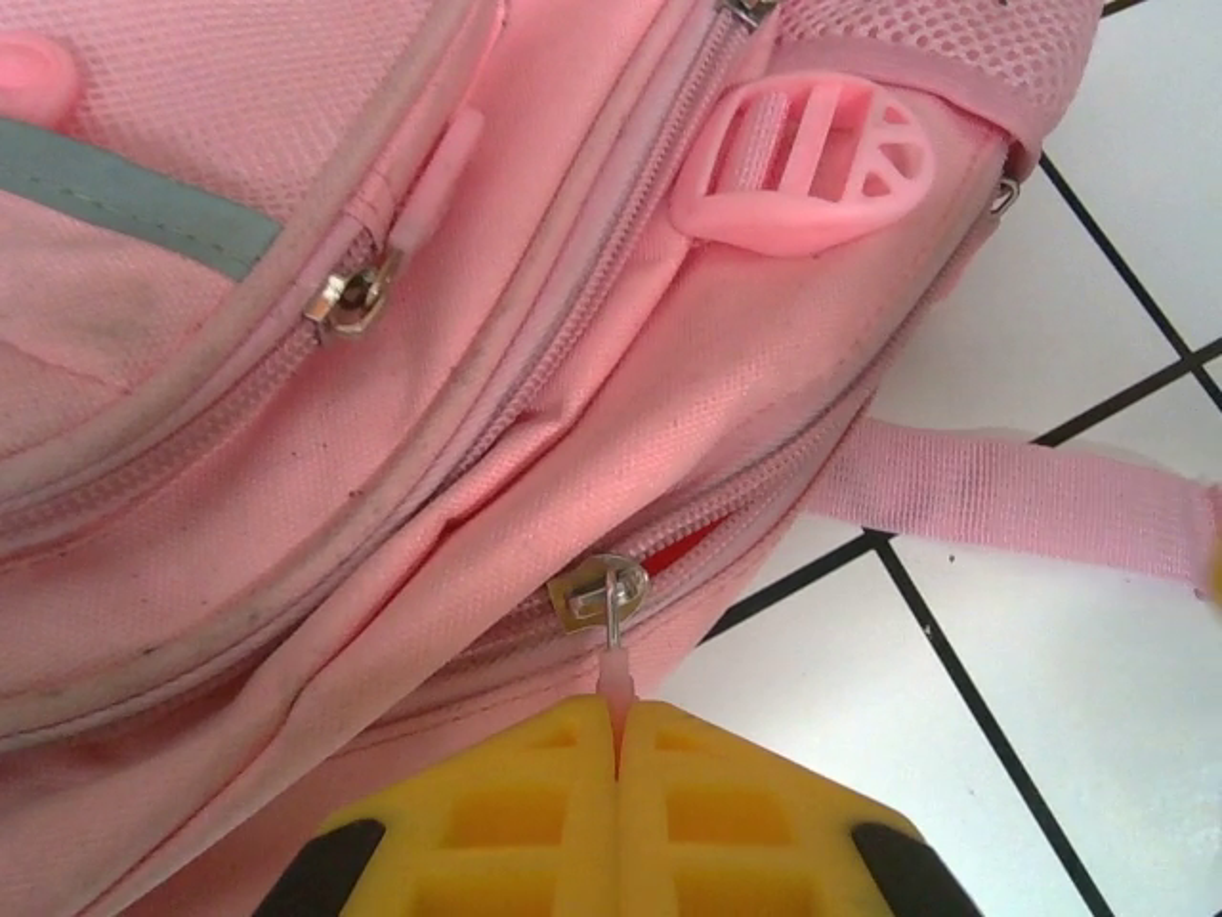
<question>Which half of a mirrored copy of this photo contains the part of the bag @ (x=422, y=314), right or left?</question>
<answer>right</answer>
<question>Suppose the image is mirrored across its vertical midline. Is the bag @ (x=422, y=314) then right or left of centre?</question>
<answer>right</answer>
